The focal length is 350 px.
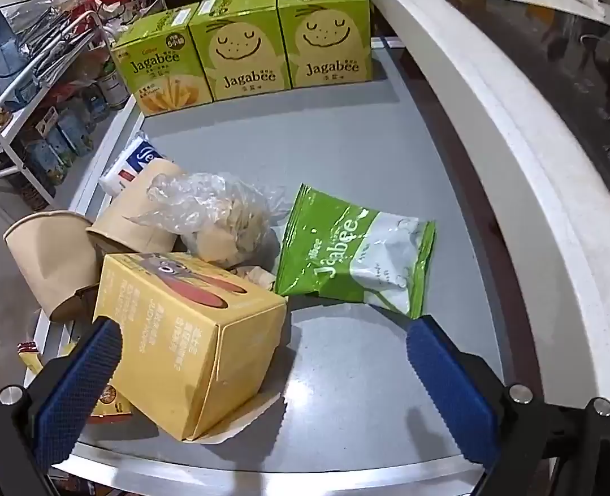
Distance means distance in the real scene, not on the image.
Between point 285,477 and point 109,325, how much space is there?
0.159 meters

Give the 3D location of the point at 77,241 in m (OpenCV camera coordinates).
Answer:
(-0.196, -0.003, 0.255)

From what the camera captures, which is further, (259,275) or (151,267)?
(259,275)

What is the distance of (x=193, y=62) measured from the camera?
1.169ft

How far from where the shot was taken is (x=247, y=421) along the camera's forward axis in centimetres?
16.9

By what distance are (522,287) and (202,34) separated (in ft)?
1.267

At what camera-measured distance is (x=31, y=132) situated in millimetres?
570

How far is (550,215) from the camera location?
0.129 m

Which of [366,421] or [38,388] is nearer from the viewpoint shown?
[38,388]

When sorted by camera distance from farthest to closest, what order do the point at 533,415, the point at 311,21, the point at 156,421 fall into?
the point at 311,21
the point at 156,421
the point at 533,415

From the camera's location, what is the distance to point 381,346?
22.9 cm

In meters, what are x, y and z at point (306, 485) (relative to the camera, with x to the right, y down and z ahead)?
(0.005, 0.147, 0.180)

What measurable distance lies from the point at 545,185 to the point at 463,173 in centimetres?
17.1

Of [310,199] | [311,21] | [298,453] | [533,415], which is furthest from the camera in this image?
[311,21]

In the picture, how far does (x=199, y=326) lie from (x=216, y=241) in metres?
0.085

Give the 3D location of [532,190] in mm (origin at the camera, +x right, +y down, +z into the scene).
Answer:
(109, -25, 139)

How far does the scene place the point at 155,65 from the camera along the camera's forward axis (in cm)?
34.9

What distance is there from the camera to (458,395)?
0.081 metres

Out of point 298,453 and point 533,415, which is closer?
point 533,415

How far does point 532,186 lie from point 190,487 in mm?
261

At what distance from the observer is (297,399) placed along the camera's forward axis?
0.708ft

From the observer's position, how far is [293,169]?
0.327m

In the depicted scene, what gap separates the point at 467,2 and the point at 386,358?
34.7cm
